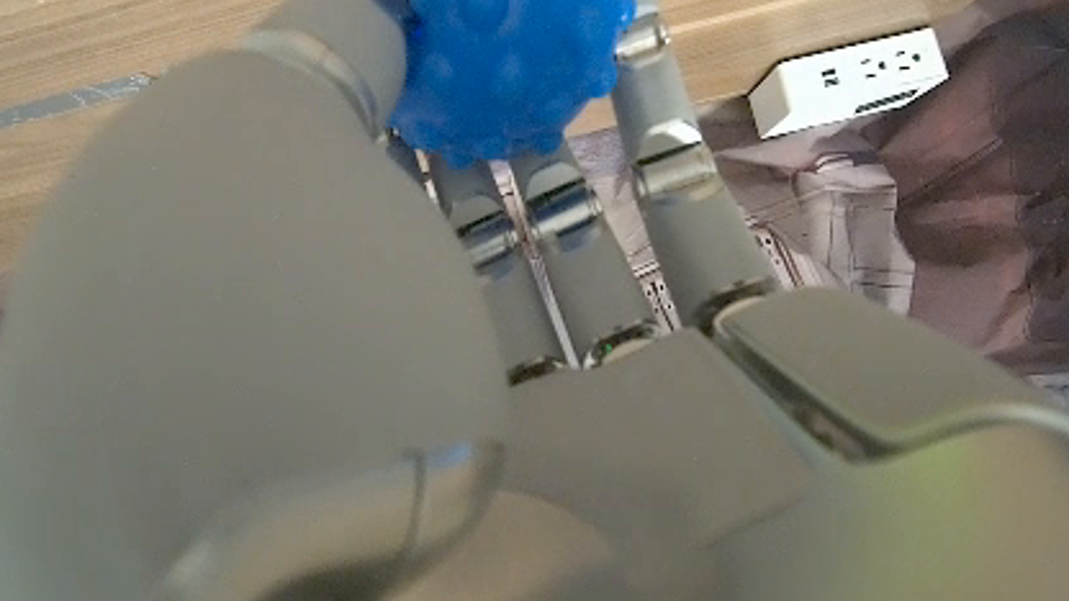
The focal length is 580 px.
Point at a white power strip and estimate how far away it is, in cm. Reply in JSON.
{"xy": [836, 86], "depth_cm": 49.6}
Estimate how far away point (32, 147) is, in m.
0.372
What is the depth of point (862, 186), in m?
0.544
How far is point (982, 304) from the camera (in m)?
0.527
